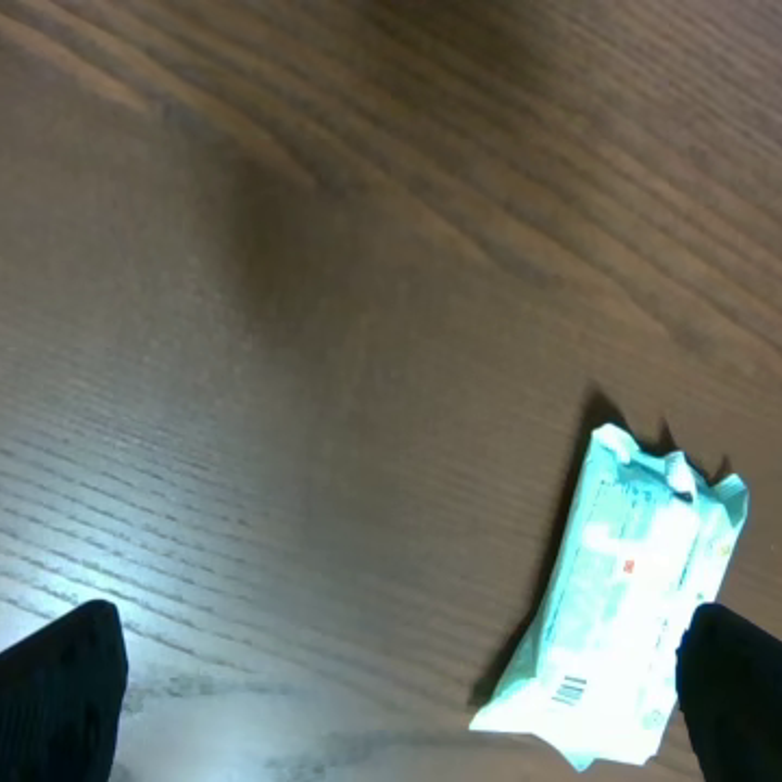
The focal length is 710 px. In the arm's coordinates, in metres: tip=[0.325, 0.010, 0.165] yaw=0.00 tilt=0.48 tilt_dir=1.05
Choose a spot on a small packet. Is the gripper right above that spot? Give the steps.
Small packet: pixel (587, 687)
Where the gripper would land: (275, 460)
Gap right in the image: about 0.119 m
Gap up in the image: about -0.089 m
Image right, in the arm's axes = (cos(yaw), sin(yaw)) = (cos(0.00), sin(0.00)) = (1.000, 0.000)
Image up, in the arm's axes = (-sin(yaw), cos(yaw)) = (0.000, 1.000)
Move = gap right * image right + gap up * image up = 0.119 * (1.000, 0.000) + (-0.089) * (0.000, 1.000) = (0.119, -0.089) m
New position = tip + move = (0.325, 0.010) + (0.119, -0.089) = (0.444, -0.079) m
Length of the move = sqrt(0.119^2 + (-0.089)^2) = 0.149 m
Lined up (within 0.02 m)? 0.149 >= 0.02, so no
